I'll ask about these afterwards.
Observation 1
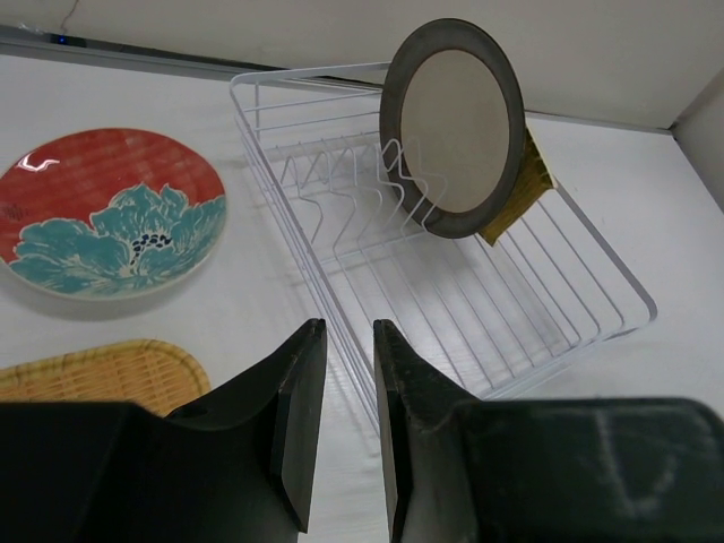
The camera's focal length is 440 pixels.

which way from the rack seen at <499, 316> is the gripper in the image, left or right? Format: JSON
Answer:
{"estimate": "left"}
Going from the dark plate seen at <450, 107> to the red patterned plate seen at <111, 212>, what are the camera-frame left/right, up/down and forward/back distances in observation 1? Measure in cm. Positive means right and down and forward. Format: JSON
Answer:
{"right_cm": -34.7, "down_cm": 10.4, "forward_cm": 0.9}
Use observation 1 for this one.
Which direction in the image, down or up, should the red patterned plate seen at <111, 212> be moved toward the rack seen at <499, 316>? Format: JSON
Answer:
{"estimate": "down"}
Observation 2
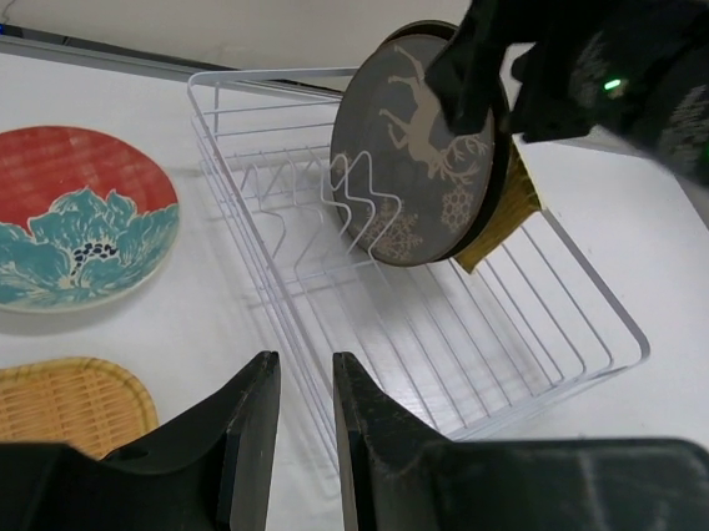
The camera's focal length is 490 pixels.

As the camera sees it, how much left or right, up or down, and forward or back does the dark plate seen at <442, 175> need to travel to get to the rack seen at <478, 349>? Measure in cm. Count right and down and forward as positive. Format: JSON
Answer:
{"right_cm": 6.0, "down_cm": 16.5, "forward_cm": 8.6}
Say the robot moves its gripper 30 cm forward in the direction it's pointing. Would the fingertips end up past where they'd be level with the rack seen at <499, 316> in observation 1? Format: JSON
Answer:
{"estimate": true}
